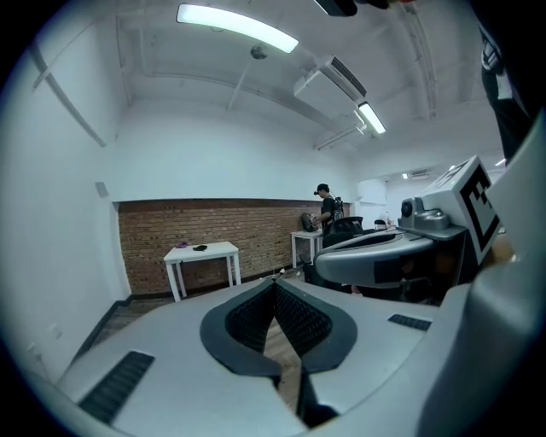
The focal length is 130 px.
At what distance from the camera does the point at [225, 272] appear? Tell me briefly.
About 1.91 m from the camera.
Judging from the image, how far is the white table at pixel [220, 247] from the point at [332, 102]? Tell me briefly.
Estimated: 2.70 m.
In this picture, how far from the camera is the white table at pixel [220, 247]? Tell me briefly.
Roughly 1.54 m.
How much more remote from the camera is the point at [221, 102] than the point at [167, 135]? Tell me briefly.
0.32 m, approximately.
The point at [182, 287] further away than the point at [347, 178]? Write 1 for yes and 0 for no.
0
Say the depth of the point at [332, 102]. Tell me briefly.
Around 1.51 m.
